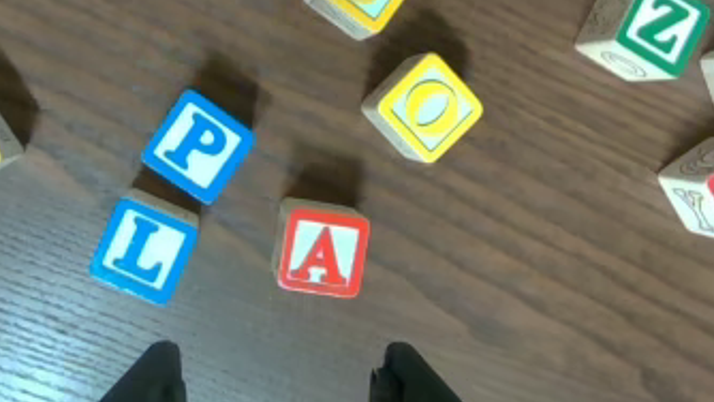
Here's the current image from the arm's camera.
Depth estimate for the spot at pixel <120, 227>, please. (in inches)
approximately 9.2in
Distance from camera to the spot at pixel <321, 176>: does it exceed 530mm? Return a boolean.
false
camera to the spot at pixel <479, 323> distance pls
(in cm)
approximately 30.0cm
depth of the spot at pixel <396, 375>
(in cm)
approximately 8.7cm
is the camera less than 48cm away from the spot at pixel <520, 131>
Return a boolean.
true
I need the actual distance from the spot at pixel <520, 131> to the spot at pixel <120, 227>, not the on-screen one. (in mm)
approximately 163mm
